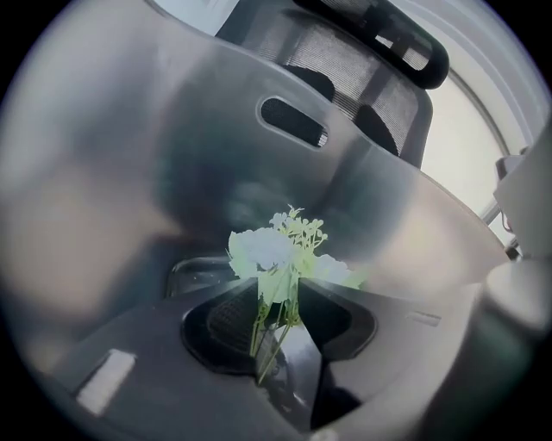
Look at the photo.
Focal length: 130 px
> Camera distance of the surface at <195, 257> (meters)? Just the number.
0.168
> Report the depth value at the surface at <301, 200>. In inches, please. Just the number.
6.7
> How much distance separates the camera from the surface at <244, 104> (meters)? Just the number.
0.083
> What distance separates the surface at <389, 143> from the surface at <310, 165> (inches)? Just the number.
6.9
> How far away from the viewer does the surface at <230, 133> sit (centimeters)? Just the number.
9.5
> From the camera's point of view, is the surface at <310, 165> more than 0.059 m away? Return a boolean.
True
